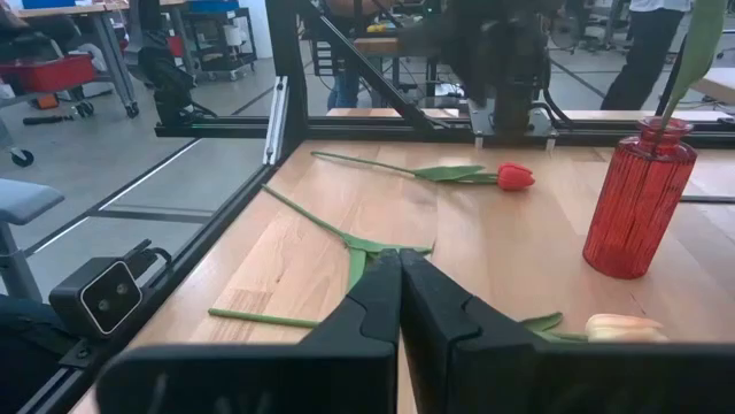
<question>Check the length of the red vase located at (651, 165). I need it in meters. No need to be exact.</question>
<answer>0.13 m</answer>
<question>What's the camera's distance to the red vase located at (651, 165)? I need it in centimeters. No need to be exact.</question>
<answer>28 cm</answer>
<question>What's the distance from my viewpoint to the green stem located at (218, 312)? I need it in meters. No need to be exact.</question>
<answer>0.30 m</answer>
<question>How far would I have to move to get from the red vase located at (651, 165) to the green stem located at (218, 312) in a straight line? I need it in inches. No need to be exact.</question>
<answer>14 in</answer>
